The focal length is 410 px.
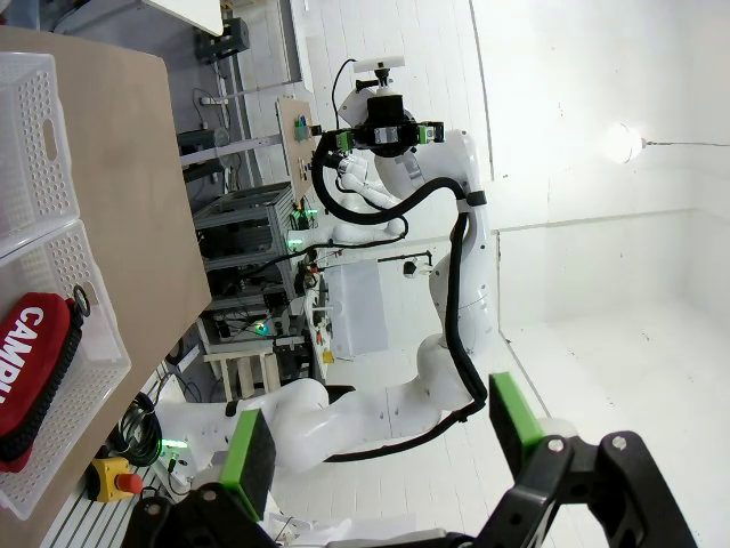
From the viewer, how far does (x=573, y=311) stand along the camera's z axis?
188.71 inches

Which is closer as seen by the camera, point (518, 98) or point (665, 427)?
point (665, 427)

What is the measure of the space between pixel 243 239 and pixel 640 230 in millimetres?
4515

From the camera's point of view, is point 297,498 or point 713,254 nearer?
point 297,498

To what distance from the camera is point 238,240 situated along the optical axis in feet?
8.791

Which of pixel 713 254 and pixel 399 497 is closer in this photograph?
pixel 399 497

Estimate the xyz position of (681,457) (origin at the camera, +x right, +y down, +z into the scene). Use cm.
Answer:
(265.5, 148.5, 251.8)

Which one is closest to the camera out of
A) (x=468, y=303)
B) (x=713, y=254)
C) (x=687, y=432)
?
(x=468, y=303)

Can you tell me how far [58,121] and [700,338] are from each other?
18.310ft

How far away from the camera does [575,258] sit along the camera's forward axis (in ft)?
14.797

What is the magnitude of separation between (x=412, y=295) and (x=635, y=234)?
2913 millimetres

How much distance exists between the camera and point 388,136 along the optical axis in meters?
0.522

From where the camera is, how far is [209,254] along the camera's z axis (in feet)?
8.846

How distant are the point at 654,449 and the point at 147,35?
195.66 inches

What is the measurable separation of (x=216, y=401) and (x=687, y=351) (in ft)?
15.750

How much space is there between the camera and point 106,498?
54.1 centimetres

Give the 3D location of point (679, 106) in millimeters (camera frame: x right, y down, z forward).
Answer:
(3781, -2092, 3642)

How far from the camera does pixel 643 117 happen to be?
3764 millimetres

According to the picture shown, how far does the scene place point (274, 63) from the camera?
152.01 inches

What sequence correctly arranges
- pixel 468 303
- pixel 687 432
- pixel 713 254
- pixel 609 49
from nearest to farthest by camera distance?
1. pixel 468 303
2. pixel 687 432
3. pixel 609 49
4. pixel 713 254

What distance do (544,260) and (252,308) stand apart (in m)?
3.419

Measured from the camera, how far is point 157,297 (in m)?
0.723

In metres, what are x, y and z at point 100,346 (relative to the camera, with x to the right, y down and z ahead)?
(-0.362, 0.090, 0.482)
